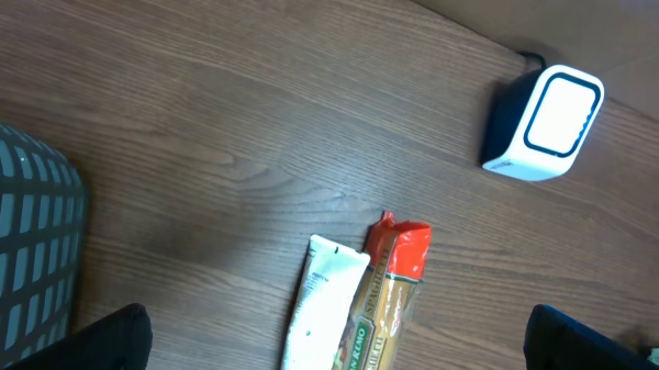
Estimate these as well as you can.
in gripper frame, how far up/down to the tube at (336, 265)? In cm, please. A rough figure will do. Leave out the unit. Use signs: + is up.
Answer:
-16
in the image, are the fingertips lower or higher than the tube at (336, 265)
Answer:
lower
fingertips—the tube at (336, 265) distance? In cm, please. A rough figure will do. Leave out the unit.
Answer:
29
